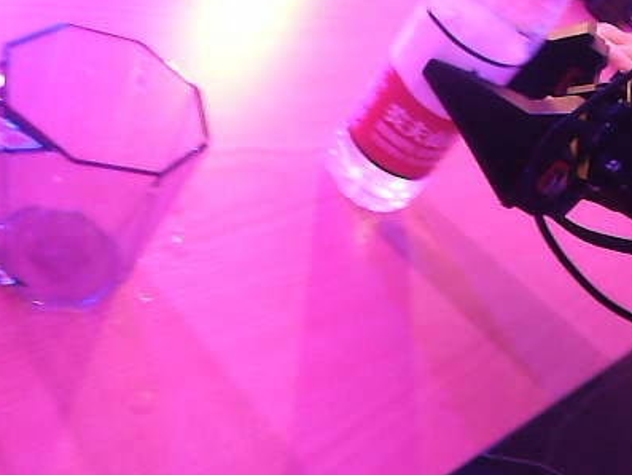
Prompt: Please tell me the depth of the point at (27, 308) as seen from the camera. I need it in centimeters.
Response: About 32 cm.

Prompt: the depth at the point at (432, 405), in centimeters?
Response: About 39 cm.

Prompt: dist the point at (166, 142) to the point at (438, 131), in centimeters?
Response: About 19 cm.

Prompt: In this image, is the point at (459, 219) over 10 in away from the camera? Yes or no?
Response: Yes.

